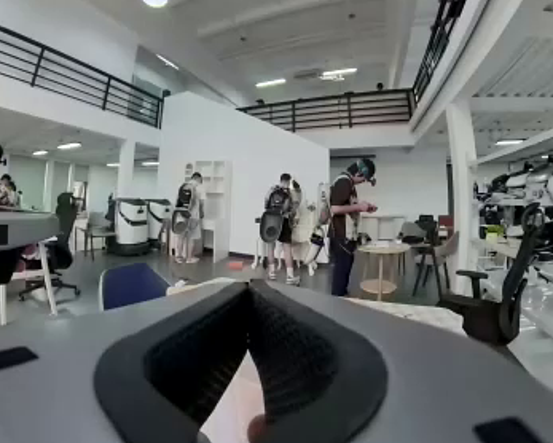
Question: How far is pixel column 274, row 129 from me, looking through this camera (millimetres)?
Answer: about 4195 mm

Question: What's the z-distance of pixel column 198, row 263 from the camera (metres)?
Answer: about 4.086 m

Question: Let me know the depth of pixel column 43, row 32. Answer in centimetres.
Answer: about 227.1 cm

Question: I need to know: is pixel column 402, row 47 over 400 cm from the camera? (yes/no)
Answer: yes

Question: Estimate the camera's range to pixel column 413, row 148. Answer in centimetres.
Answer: about 567.5 cm

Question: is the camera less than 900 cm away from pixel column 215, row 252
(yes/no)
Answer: yes

